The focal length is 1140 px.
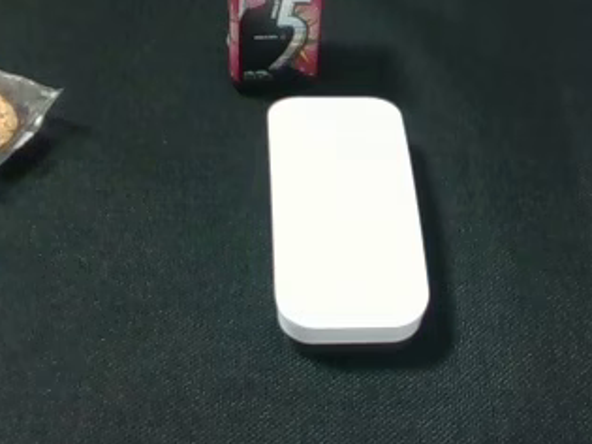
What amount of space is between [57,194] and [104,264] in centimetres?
4.4

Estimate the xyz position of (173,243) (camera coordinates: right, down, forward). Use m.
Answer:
(-0.049, 0.009, 0.466)

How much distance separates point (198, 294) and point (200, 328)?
0.053 ft

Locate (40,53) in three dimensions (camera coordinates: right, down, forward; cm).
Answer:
(-12.1, -8.0, 54.6)

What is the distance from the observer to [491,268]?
46.4cm

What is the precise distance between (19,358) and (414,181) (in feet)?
0.577

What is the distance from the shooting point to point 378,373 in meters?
0.424

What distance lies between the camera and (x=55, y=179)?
0.489 m

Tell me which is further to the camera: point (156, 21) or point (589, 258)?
point (156, 21)

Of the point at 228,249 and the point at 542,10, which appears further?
the point at 542,10

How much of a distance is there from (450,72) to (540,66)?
1.79 inches

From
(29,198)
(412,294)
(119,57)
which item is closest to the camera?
(412,294)

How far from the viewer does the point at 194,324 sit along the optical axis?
0.438 meters

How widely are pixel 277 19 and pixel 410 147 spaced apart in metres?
0.082

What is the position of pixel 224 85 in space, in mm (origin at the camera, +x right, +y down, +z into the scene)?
(-33, -64, 534)

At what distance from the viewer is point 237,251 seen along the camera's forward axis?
46.4 cm

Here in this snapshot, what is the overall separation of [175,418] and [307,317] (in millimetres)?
59

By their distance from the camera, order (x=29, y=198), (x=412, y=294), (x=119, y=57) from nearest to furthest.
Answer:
1. (x=412, y=294)
2. (x=29, y=198)
3. (x=119, y=57)

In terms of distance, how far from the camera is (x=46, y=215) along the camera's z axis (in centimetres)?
47.5

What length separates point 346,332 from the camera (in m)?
0.419

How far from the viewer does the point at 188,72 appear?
21.23 inches

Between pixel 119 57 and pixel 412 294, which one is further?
pixel 119 57

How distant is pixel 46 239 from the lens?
46.7 cm
